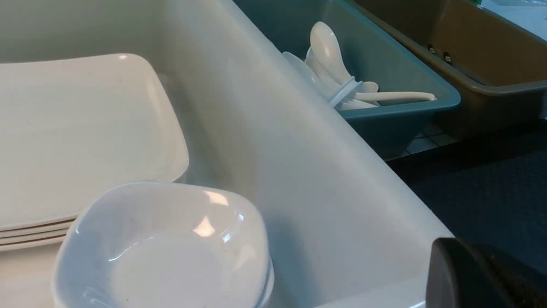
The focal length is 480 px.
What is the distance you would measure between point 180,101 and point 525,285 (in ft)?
1.642

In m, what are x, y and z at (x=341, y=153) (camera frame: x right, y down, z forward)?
(0.043, 0.000, 0.306)

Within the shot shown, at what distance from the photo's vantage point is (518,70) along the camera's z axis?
2.281 ft

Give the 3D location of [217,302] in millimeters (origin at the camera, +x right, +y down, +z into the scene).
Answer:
(-34, 91, 299)

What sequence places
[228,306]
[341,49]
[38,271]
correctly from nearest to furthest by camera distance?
[228,306] < [38,271] < [341,49]

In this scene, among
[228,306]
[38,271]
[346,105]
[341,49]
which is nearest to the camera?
[228,306]

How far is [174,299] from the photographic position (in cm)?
30.0

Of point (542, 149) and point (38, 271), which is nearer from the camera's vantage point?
point (38, 271)

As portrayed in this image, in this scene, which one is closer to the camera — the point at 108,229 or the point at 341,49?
the point at 108,229

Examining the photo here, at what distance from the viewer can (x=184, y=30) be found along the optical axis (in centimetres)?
54.2

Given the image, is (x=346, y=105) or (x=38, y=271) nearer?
(x=38, y=271)

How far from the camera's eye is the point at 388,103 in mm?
546

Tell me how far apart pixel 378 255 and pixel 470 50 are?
58.9cm

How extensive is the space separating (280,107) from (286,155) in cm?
3.7

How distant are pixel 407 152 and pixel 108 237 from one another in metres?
0.368

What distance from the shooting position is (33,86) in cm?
49.1

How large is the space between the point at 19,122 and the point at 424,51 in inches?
17.64

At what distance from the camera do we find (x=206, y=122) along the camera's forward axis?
509 millimetres

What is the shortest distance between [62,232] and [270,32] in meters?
0.417

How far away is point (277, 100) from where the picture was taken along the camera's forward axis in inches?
14.50

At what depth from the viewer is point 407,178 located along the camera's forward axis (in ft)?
1.696

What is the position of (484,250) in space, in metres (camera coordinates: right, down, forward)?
(0.047, 0.021, 0.106)

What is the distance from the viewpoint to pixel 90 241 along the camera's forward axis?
30.7 cm
